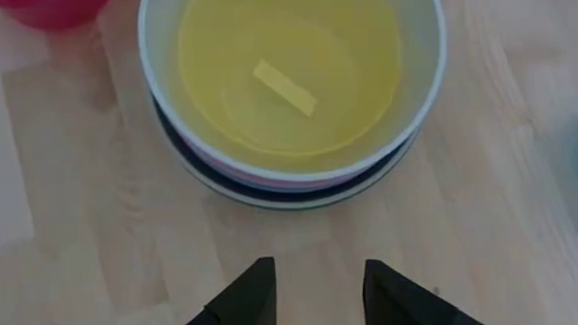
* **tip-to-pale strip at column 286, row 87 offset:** Left: 0.005 m, up: 0.041 m, forward: 0.164 m
